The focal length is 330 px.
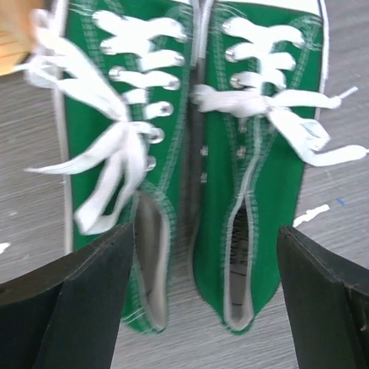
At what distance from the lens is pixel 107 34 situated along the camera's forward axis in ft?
0.674

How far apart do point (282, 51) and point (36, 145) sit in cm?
19.1

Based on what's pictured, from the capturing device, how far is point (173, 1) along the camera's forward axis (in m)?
0.212

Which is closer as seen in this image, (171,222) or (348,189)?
(171,222)

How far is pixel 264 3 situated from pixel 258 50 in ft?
0.115

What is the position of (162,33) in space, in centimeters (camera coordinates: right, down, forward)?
(-1.3, -9.1, 20.3)

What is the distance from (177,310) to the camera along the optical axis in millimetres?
249

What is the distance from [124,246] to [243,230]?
0.296 ft

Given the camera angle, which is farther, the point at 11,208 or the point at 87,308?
the point at 11,208

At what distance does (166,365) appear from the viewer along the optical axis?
24.7cm

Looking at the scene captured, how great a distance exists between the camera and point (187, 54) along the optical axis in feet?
0.701

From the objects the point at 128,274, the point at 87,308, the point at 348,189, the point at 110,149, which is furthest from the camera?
the point at 348,189

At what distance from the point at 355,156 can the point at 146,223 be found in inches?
6.57

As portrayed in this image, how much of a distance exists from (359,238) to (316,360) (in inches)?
7.03

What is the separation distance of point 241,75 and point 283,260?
12.3cm

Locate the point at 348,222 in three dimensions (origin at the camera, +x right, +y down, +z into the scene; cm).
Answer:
(12.4, 2.8, 24.3)

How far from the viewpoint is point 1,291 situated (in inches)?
3.08

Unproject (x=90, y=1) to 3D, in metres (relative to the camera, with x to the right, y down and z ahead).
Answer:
(-0.057, -0.112, 0.209)

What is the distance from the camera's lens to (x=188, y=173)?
0.254 meters

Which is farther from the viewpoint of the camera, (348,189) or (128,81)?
(348,189)

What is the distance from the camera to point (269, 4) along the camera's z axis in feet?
0.702

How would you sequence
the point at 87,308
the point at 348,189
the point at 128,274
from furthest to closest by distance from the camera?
the point at 348,189 > the point at 128,274 > the point at 87,308

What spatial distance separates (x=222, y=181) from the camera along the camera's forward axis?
20.1cm
